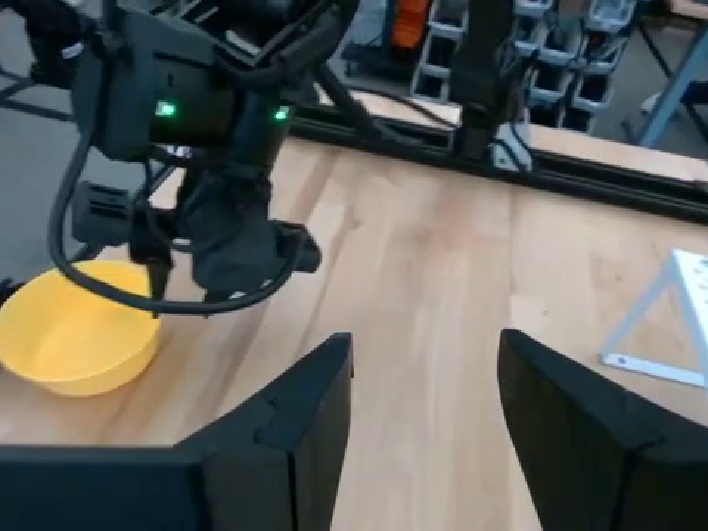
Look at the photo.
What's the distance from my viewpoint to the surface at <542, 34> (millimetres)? The camera is 1990 millimetres from the surface at <542, 34>.
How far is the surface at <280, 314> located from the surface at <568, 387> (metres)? ~0.394 metres
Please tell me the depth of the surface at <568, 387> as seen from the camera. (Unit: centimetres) The camera is 7.5 centimetres from the surface at <568, 387>.
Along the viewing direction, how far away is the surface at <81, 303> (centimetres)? Roughly 42.2 centimetres.
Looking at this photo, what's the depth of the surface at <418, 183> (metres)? Estimated at 0.628 metres.
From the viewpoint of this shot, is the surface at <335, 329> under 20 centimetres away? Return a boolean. false
